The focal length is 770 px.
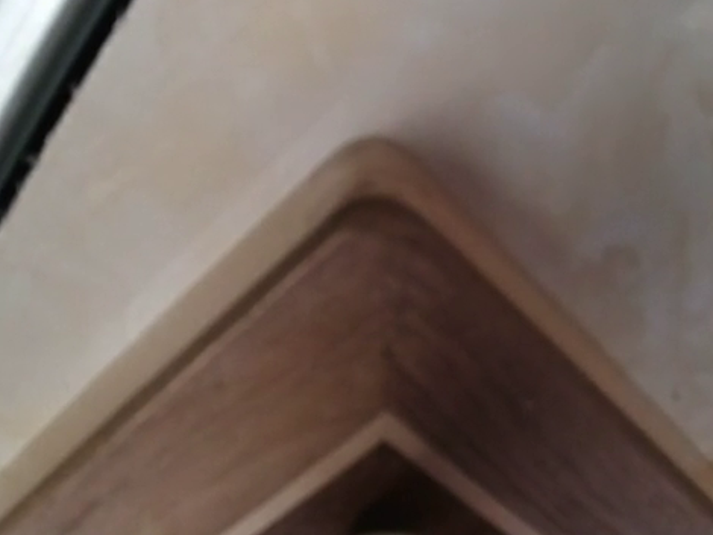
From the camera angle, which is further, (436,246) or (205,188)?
(205,188)

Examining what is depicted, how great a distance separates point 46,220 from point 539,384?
7.3 centimetres

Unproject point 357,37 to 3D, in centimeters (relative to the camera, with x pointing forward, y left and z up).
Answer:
(9.8, 0.0, 3.0)

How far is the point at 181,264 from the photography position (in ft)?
0.369

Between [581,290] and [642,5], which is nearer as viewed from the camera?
[642,5]

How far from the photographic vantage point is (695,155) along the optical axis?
106 mm

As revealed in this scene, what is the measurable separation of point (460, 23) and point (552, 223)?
0.033 meters

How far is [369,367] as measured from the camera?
92 millimetres

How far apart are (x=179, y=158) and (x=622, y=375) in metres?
0.078

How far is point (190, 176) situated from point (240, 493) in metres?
0.044

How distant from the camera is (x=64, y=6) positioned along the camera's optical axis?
0.095 meters

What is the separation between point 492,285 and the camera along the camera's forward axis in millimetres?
90

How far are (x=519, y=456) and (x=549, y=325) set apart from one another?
0.018m

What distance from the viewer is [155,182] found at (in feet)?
0.349

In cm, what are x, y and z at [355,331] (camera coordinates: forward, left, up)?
(9.0, 0.0, -0.7)

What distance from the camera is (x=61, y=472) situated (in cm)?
10.2

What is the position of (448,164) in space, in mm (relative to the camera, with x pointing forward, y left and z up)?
(106, -13, 14)

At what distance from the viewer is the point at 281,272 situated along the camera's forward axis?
8.8cm

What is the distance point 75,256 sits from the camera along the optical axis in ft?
0.365

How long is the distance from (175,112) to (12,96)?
0.91 inches
